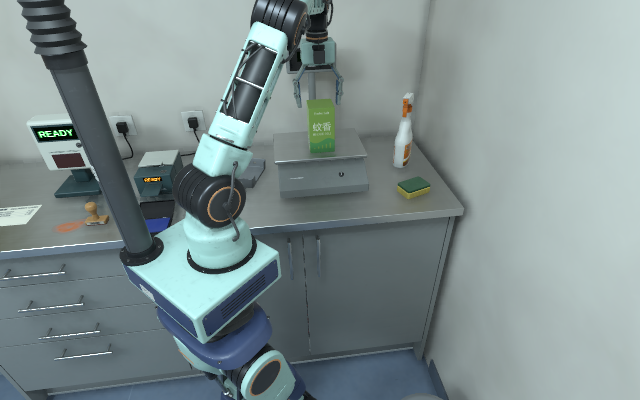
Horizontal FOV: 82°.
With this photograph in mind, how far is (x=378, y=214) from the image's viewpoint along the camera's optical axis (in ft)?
3.782

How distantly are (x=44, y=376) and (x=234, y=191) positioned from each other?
1.389 meters

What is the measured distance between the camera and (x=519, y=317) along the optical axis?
0.966 metres

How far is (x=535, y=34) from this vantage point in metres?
0.815

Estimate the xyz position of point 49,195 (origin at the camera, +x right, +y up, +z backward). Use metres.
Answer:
(-0.944, 0.016, -1.284)

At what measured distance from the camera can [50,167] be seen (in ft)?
4.049

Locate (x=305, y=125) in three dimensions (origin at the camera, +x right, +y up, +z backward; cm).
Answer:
(-6.1, 31.3, -154.6)

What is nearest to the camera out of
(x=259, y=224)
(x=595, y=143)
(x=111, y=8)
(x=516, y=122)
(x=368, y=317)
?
(x=595, y=143)

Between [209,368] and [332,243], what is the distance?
0.555 meters

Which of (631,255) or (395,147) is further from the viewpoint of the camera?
(395,147)

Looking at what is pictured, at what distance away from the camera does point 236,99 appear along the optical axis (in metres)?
0.682

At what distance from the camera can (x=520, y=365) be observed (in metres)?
0.981

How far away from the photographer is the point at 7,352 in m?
1.344

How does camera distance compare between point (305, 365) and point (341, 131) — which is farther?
point (305, 365)

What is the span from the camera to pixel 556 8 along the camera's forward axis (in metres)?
0.749

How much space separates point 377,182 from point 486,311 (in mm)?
538

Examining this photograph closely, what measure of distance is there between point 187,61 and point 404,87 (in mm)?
847

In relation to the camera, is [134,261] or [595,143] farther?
[134,261]

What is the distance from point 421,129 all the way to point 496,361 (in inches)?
35.04

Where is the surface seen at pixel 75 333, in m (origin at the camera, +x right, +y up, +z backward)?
(-0.848, -0.463, -1.276)

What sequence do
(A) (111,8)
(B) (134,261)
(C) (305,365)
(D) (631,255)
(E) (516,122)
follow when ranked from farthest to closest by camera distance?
(C) (305,365) > (A) (111,8) > (E) (516,122) > (B) (134,261) > (D) (631,255)

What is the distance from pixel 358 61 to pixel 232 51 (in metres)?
0.476

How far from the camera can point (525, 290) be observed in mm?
931
